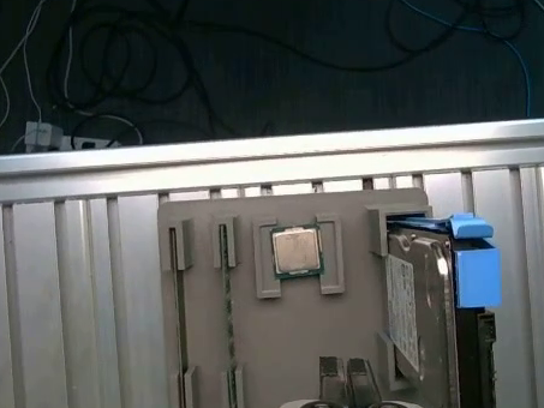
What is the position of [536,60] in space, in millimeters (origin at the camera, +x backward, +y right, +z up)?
(-1182, 692, 376)

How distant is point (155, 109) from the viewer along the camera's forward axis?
1.208 meters

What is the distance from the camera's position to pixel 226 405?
34.2 cm

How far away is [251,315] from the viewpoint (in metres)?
0.363

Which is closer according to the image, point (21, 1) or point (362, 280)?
point (362, 280)

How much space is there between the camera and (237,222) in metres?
0.362

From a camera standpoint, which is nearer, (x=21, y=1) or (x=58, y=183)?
(x=58, y=183)

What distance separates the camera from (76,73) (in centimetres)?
122.1

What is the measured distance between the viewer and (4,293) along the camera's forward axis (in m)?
0.376

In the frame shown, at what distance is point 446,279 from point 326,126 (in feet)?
3.292

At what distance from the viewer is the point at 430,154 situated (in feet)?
1.210

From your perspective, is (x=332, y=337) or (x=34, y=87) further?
(x=34, y=87)

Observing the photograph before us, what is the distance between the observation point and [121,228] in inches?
14.76

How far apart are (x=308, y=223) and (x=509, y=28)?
112.1 centimetres

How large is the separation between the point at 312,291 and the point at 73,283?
183mm

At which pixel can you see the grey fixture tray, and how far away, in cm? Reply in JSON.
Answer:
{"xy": [285, 328], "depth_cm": 36.2}

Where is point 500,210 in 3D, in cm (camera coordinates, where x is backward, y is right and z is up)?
(-36.5, 18.2, -0.5)

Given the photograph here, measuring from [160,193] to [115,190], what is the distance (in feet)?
0.111
